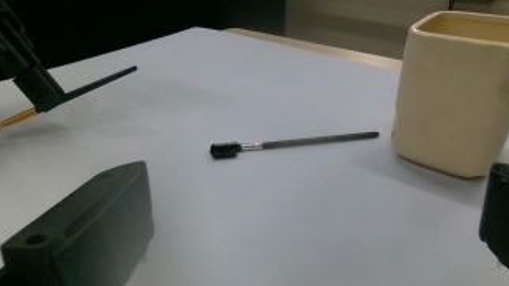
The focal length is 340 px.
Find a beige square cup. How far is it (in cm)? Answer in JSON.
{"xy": [470, 51], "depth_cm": 22.1}
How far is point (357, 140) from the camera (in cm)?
33.0
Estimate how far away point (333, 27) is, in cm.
166.5
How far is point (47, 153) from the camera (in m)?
0.331
